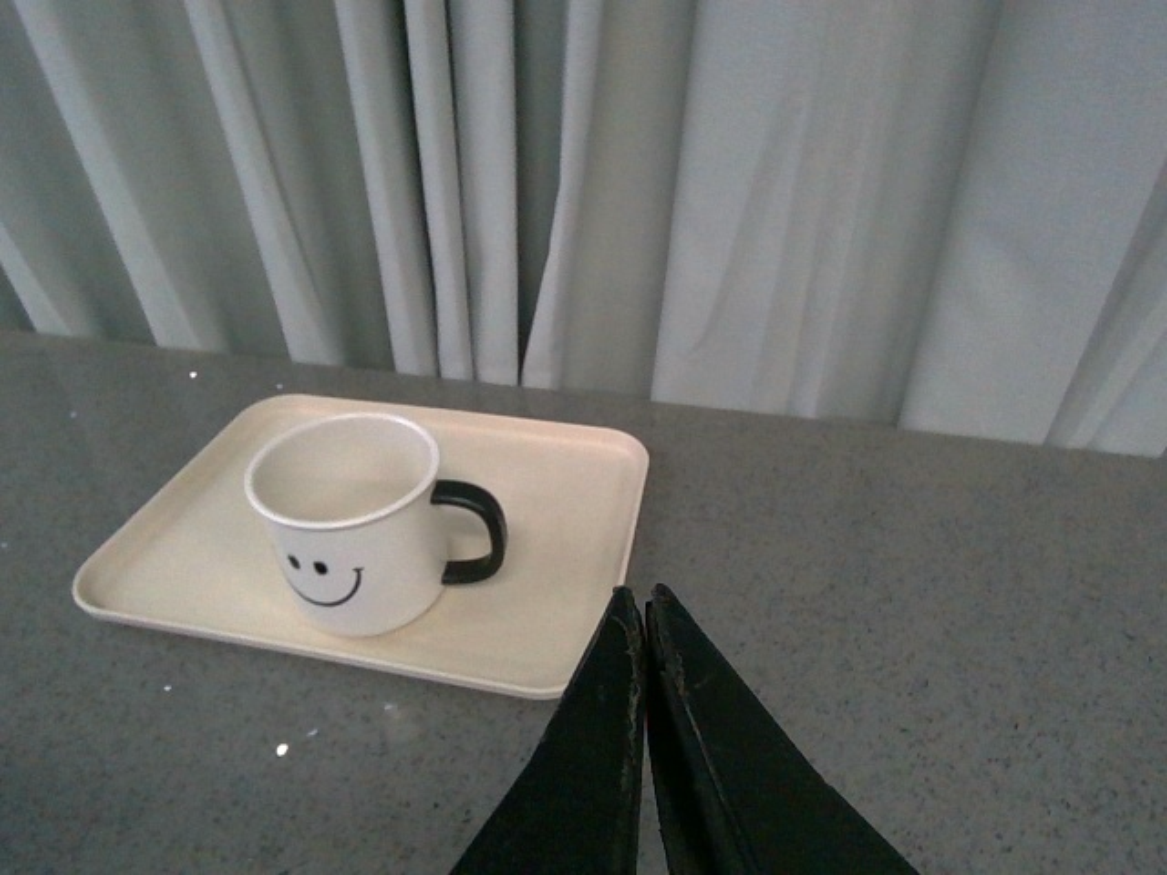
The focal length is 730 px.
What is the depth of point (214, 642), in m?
0.385
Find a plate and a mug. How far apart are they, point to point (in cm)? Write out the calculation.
Plate: pixel (188, 569), depth ≈ 42.7 cm
Mug: pixel (347, 491), depth ≈ 40.6 cm
Difference in the image plane ≈ 11.3 cm
Depth difference = 42.7 − 40.6 = 2.1 cm
Distance = √(difference in the image plane² + depth difference²) = √(11.3² + 2.1²) = 11.5 cm
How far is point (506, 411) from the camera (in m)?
0.578
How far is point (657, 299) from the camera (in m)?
0.558
